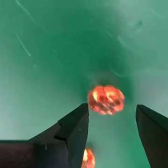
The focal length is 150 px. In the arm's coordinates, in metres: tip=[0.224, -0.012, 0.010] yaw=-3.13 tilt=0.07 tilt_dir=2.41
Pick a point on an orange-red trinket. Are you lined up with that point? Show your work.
Orange-red trinket: at (107, 99)
Where the gripper would land: (113, 110)
Gap right in the picture ≈ -0.005 m
Gap up in the picture ≈ 0.010 m
Picture right, in the arm's axes = (cos(yaw), sin(yaw)) = (cos(-3.13), sin(-3.13)) = (-1.000, -0.012)
Picture up, in the arm's axes = (-sin(yaw), cos(yaw)) = (0.012, -1.000)
Move = gap right × picture right + gap up × picture up = -0.005 × (-1.000, -0.012) + 0.010 × (0.012, -1.000) = (0.005, -0.010) m
Goal = tip + move = (0.224, -0.012) + (0.005, -0.010) = (0.229, -0.022) m
Distance to move = √(0.005² + (-0.010)²) = 0.011 m
Lined up (within 0.02 m)? 0.011 < 0.02, so yes
